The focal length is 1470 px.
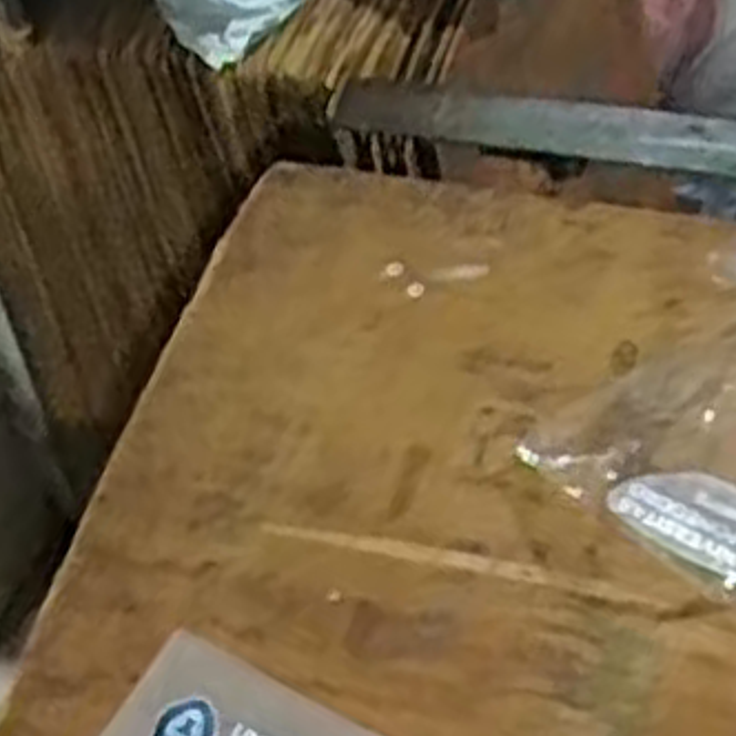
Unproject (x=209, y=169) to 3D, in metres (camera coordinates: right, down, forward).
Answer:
(-0.127, -0.159, 1.184)

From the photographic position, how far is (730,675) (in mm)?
696

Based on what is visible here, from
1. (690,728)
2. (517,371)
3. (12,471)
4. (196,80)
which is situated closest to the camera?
(690,728)

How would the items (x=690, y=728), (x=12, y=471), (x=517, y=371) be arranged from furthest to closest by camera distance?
(x=12, y=471) > (x=517, y=371) > (x=690, y=728)

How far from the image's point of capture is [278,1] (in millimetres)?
1046

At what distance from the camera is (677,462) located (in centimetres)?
76.8

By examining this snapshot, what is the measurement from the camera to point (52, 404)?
55.15 inches

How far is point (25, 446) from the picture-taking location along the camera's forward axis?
65.82 inches

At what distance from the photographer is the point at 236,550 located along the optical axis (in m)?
0.768

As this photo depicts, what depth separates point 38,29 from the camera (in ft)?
3.697

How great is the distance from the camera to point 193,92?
1.132 m

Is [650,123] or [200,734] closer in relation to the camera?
[200,734]

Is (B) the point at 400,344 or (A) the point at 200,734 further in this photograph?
(B) the point at 400,344

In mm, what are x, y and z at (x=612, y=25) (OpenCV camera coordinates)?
(284, -397, 1692)

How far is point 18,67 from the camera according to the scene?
1.152 meters

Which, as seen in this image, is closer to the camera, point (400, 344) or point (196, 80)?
point (400, 344)

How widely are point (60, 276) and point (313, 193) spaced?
45.9 cm

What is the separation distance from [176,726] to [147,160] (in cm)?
58.7

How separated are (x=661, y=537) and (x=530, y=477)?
0.076m

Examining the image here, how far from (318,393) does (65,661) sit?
194mm

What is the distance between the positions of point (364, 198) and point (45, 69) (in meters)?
0.376

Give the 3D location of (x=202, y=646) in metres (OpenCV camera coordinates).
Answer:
(-0.083, 0.139, 0.747)

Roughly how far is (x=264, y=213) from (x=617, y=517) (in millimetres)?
293
